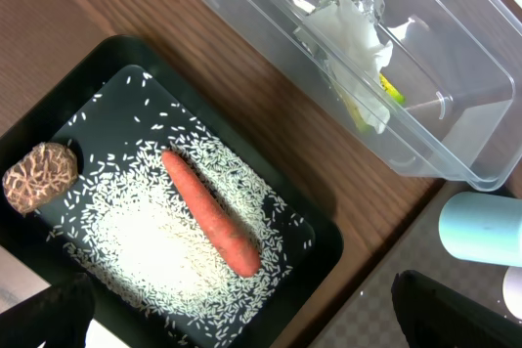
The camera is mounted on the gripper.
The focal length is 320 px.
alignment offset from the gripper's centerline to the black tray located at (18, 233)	left by 19 cm, then down by 9 cm
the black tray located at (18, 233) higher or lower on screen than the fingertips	higher
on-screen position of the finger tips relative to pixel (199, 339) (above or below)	above
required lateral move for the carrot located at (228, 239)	left
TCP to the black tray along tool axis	15 cm
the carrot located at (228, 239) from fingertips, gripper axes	left by 1 cm, then down by 10 cm, then forward by 15 cm
